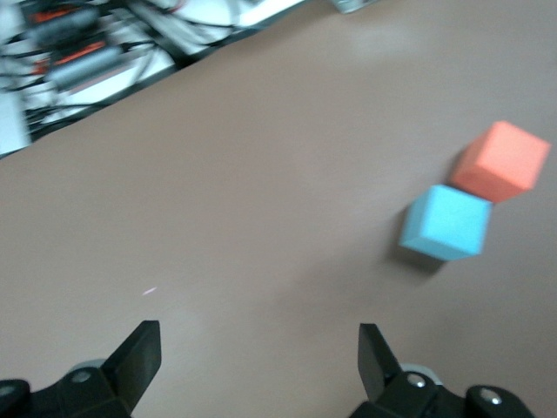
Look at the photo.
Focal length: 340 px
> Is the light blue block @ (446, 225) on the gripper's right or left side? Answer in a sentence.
Aligning the TCP with the light blue block @ (446, 225) requires a shift to the right.
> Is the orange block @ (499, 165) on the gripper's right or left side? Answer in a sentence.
Aligning the TCP with the orange block @ (499, 165) requires a shift to the right.
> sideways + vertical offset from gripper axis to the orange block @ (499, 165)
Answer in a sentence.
The sideways and vertical offset from the gripper's axis to the orange block @ (499, 165) is 250 mm to the right and 96 mm up.
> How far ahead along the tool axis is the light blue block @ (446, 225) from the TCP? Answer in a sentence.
Along the gripper's pointing direction, the light blue block @ (446, 225) lies ahead of the fingertips by 187 mm.
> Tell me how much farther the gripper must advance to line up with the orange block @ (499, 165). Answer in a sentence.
Along where the gripper points, the separation between its tips and the orange block @ (499, 165) is 212 mm.
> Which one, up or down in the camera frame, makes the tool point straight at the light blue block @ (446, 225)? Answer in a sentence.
In image space, the end effector points at the light blue block @ (446, 225) after moving up.
